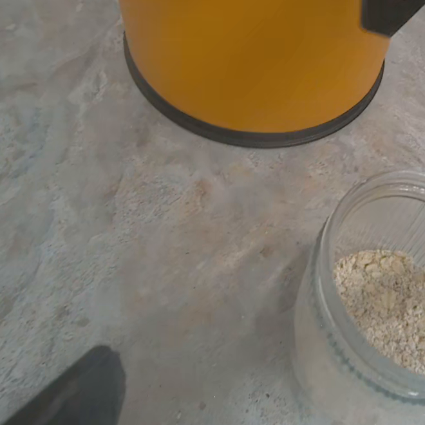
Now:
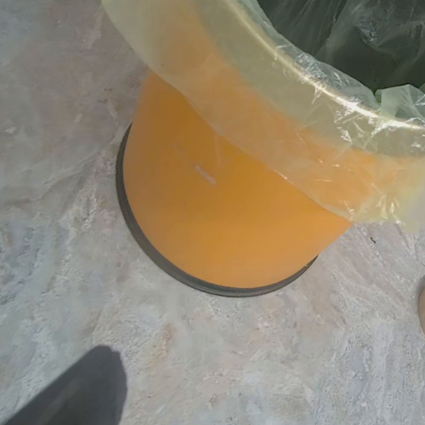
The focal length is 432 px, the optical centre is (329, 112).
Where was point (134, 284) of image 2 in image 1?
[156, 146]
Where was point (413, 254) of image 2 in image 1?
out of view
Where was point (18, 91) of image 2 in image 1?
out of view
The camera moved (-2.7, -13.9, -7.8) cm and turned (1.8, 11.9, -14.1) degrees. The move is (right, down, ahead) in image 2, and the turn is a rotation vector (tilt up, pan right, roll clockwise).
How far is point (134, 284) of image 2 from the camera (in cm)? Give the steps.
In image 1: (156, 146)
Lens distortion: small, but non-square pixels can throw off triangulation
Depth by eye ≈ 35.7 cm
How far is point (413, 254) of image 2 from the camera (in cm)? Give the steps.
In image 1: out of view, so can't triangulate
Depth by eye ≈ 51.4 cm
